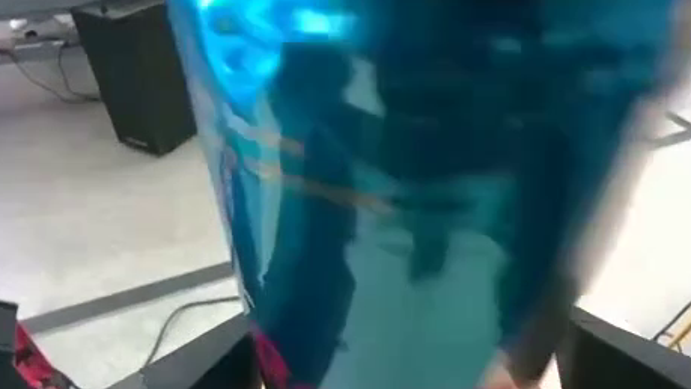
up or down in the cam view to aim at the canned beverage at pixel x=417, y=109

up

